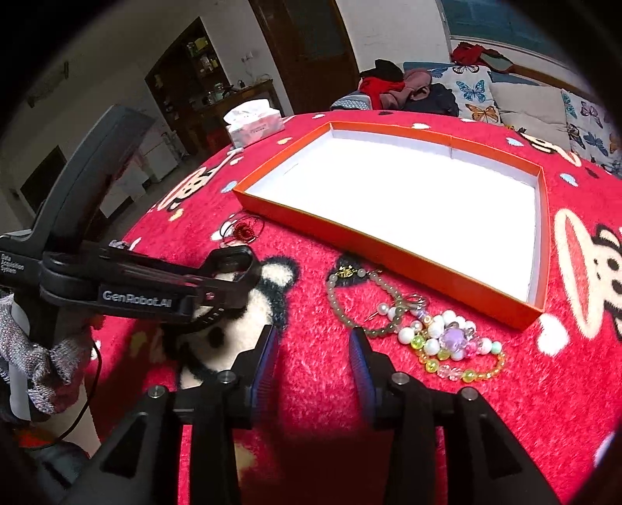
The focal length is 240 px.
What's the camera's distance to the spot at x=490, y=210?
0.168 metres
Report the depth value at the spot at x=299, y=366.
0.137 metres
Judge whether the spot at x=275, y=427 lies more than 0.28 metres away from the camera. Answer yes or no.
No
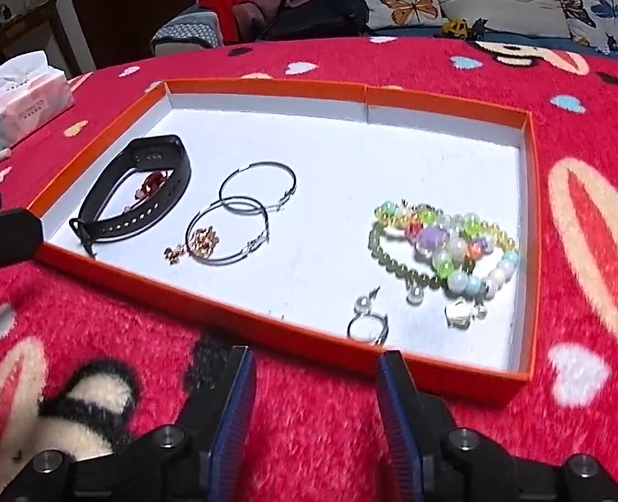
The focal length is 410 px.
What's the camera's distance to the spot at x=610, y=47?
1.198 metres
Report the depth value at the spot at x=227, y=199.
0.250 metres
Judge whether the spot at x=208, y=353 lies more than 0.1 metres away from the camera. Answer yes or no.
Yes
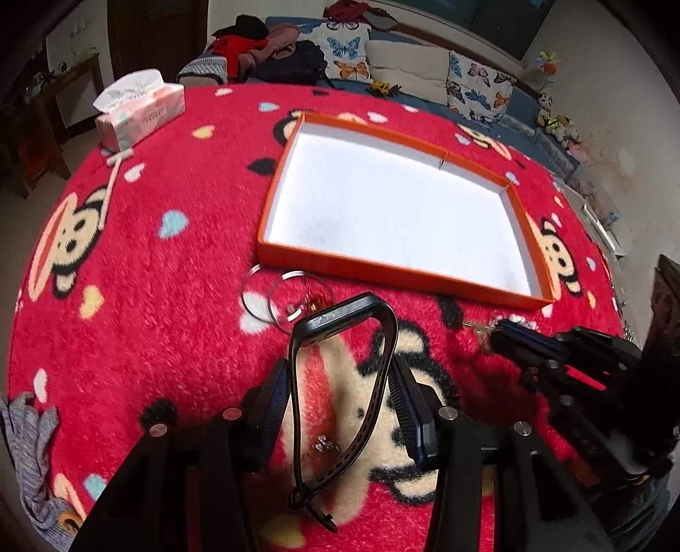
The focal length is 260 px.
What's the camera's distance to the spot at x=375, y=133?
0.264 metres
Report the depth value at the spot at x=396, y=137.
0.267 metres
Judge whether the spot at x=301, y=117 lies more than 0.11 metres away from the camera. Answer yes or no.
Yes
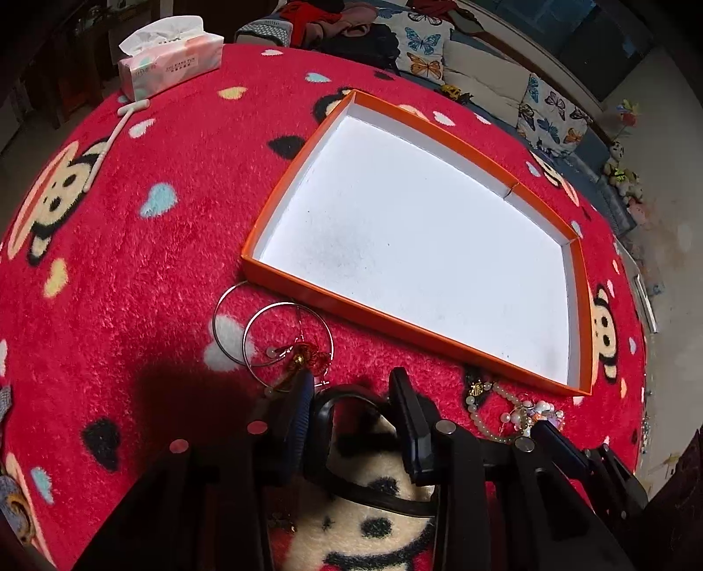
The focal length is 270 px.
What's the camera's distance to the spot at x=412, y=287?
0.172 metres
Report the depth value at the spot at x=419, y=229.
0.189 metres
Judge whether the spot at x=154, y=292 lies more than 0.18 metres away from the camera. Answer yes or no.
No
